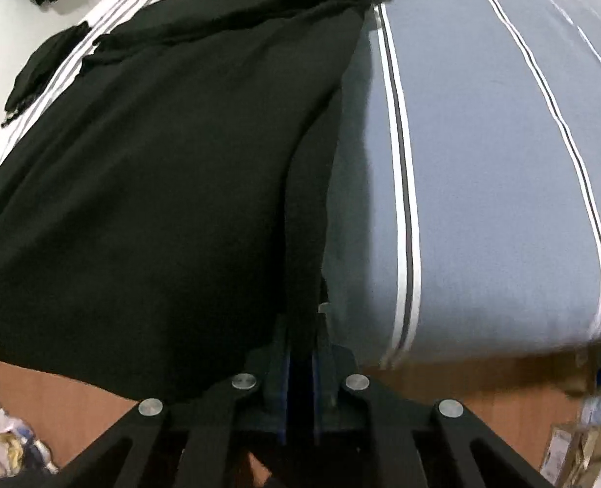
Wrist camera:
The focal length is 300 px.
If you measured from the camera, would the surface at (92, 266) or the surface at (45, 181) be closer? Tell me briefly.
That would be the surface at (92, 266).
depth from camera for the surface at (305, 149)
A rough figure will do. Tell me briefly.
The camera is 13 cm from the surface at (305, 149).
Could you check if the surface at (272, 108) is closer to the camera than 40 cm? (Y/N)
Y
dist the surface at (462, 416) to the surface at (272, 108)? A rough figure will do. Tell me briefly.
Roughly 16 cm in a straight line.
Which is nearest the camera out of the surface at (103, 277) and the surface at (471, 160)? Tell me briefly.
The surface at (103, 277), it seems.
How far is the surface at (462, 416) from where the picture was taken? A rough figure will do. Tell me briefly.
Maybe 6 cm.
